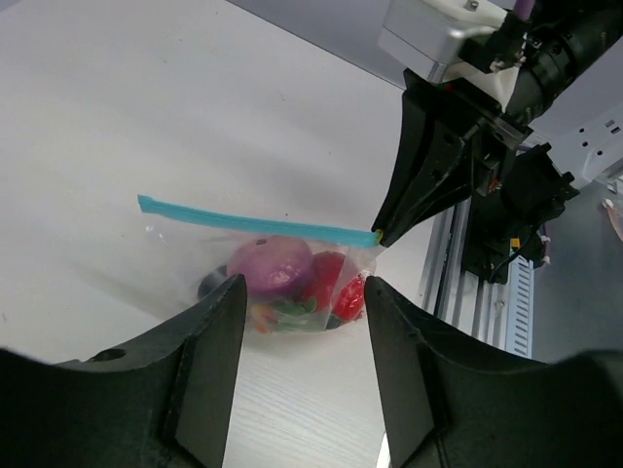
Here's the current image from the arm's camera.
(1) Which of these is closer to the viewer: the surface at (326, 123) or the surface at (4, 238)? Use a full sentence.
Solution: Looking at the surface at (326, 123) and the surface at (4, 238), what sits nearer the lens is the surface at (4, 238).
(2) The surface at (278, 434) or the surface at (561, 423): which one is nearer the camera? Use a full sentence.
Solution: Looking at the surface at (278, 434) and the surface at (561, 423), the camera sits closer to the surface at (561, 423).
(3) Determine the distance from the surface at (278, 434) to the surface at (4, 238). Give it in inches. Use a full sentence.
Solution: A straight line from the surface at (278, 434) to the surface at (4, 238) would be 13.6 inches long.
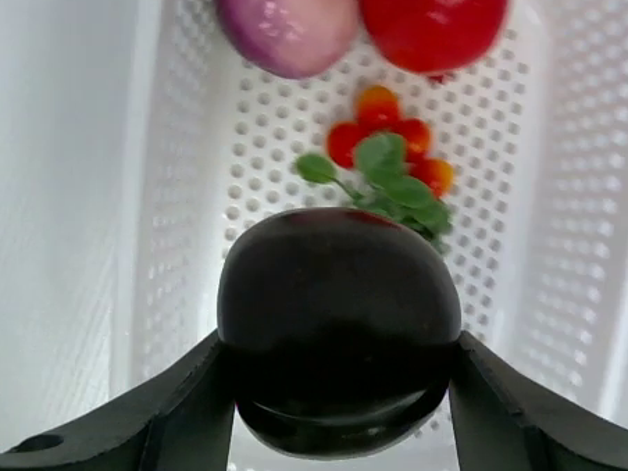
(4) Which of these is closer to the viewer: the surface at (289, 289) or the surface at (136, 281)? Use a full sentence.
Solution: Looking at the surface at (289, 289) and the surface at (136, 281), what sits nearer the lens is the surface at (289, 289).
(5) The surface at (172, 170) or the surface at (245, 414): which one is nearer the camera? Use a full sentence.
Solution: Looking at the surface at (172, 170) and the surface at (245, 414), the camera sits closer to the surface at (245, 414).
(6) Determine the distance from the surface at (289, 289) to the surface at (245, 414). Give it in inches. Use a full sentence.
Solution: A straight line from the surface at (289, 289) to the surface at (245, 414) would be 1.3 inches long.
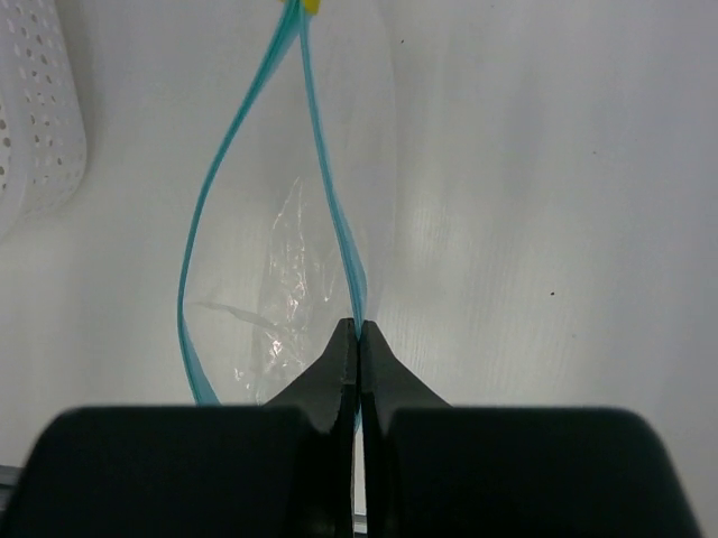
(7) The surface at (600, 158) or the surface at (154, 373): which one is nearer the camera? Use a full sentence.
Solution: Looking at the surface at (600, 158) and the surface at (154, 373), the camera sits closer to the surface at (600, 158).
(8) Determine the distance from the surface at (53, 382) to the surface at (600, 158). Give it in inches. Use a full sentence.
Solution: A straight line from the surface at (53, 382) to the surface at (600, 158) would be 17.3 inches long.
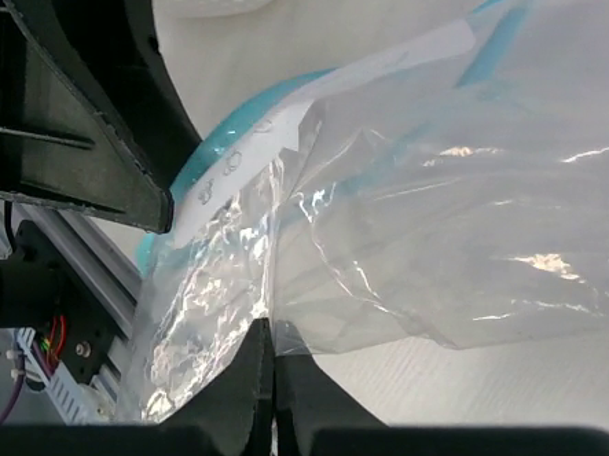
(9) Determine the distance from the surface at (55, 129) to the surface at (186, 294). Give it in inches. Use a full sentence.
Solution: A straight line from the surface at (55, 129) to the surface at (186, 294) would be 2.9 inches long.
